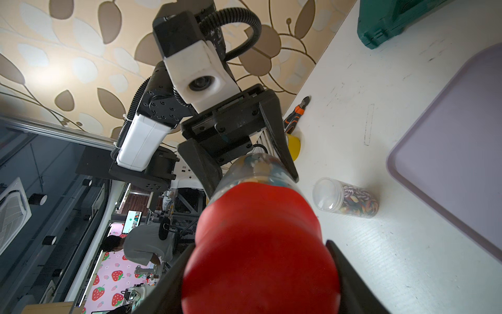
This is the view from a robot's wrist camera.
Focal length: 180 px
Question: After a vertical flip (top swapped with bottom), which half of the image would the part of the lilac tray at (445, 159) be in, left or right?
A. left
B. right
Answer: B

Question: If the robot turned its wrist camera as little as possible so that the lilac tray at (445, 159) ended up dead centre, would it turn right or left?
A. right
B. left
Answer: A

